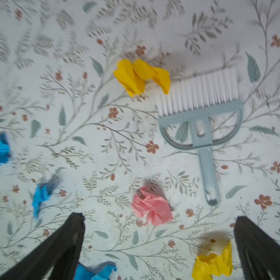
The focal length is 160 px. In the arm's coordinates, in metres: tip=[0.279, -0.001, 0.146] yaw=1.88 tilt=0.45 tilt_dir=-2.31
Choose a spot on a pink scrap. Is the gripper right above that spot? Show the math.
Pink scrap: at (151, 206)
Where the gripper would land: (180, 165)
Error right in the image ≈ -0.041 m
Error up in the image ≈ -0.054 m
Image right, in the arm's axes = (cos(yaw), sin(yaw)) = (cos(1.88), sin(1.88)) = (-0.304, 0.953)
Image up, in the arm's axes = (-sin(yaw), cos(yaw)) = (-0.953, -0.304)
Move = error right × image right + error up × image up = -0.041 × (-0.304, 0.953) + (-0.054) × (-0.953, -0.304) = (0.064, -0.023) m
New position = tip + move = (0.279, -0.001) + (0.064, -0.023) = (0.343, -0.024) m
Distance to move = √(0.064² + (-0.023)²) = 0.068 m
Lined up (within 0.02 m)? 0.068 ≥ 0.02, so no
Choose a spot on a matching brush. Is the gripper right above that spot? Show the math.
Matching brush: at (202, 114)
Where the gripper would land: (180, 165)
Error right in the image ≈ 0.028 m
Error up in the image ≈ 0.069 m
Image right, in the arm's axes = (cos(yaw), sin(yaw)) = (cos(1.88), sin(1.88)) = (-0.304, 0.953)
Image up, in the arm's axes = (-sin(yaw), cos(yaw)) = (-0.953, -0.304)
Move = error right × image right + error up × image up = 0.028 × (-0.304, 0.953) + 0.069 × (-0.953, -0.304) = (-0.074, 0.006) m
New position = tip + move = (0.279, -0.001) + (-0.074, 0.006) = (0.205, 0.005) m
Distance to move = √((-0.074)² + 0.006²) = 0.074 m
Lined up (within 0.02 m)? 0.074 ≥ 0.02, so no
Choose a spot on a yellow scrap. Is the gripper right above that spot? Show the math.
Yellow scrap: at (213, 261)
Where the gripper would land: (180, 165)
Error right in the image ≈ 0.045 m
Error up in the image ≈ -0.108 m
Image right, in the arm's axes = (cos(yaw), sin(yaw)) = (cos(1.88), sin(1.88)) = (-0.304, 0.953)
Image up, in the arm's axes = (-sin(yaw), cos(yaw)) = (-0.953, -0.304)
Move = error right × image right + error up × image up = 0.045 × (-0.304, 0.953) + (-0.108) × (-0.953, -0.304) = (0.089, 0.076) m
New position = tip + move = (0.279, -0.001) + (0.089, 0.076) = (0.368, 0.075) m
Distance to move = √(0.089² + 0.076²) = 0.117 m
Lined up (within 0.02 m)? 0.117 ≥ 0.02, so no
